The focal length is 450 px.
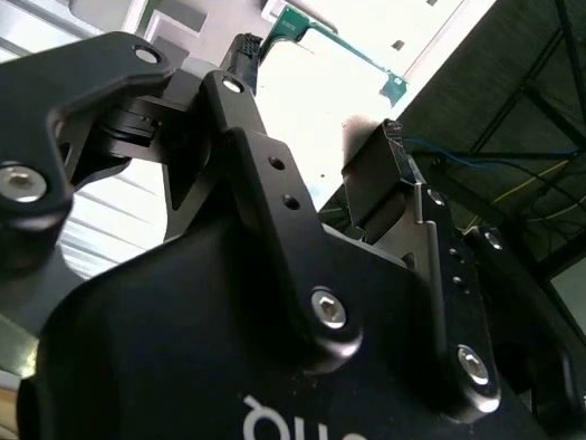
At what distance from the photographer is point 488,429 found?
0.082 m

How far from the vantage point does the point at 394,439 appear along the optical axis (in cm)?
6.9

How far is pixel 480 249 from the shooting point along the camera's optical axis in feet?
0.401

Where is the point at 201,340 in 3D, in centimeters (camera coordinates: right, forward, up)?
(-1.3, 6.4, -1.7)

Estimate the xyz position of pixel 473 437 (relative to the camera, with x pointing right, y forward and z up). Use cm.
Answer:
(3.1, 7.8, -3.7)

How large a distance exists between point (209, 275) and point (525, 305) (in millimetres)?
82

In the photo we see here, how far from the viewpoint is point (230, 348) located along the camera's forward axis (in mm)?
65

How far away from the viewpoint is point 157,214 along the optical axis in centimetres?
45.9

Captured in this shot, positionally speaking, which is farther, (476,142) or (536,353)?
(476,142)

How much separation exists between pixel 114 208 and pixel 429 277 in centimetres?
41.3

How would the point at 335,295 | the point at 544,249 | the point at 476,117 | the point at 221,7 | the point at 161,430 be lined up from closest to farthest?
the point at 161,430, the point at 335,295, the point at 221,7, the point at 476,117, the point at 544,249

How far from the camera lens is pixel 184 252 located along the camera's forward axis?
74mm

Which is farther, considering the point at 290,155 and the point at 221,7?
the point at 221,7

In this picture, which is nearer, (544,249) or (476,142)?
(476,142)

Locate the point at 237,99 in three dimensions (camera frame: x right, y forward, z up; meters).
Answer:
(-0.014, 0.107, 0.030)

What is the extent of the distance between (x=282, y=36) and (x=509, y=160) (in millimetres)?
1397

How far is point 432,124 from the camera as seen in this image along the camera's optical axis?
4.251 ft

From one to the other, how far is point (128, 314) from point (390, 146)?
10.2cm

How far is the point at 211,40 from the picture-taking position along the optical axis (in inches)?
13.26

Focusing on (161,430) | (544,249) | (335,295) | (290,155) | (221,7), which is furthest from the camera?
(544,249)

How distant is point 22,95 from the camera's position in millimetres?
73

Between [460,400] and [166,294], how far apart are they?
5.1cm

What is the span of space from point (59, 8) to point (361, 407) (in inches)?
14.41
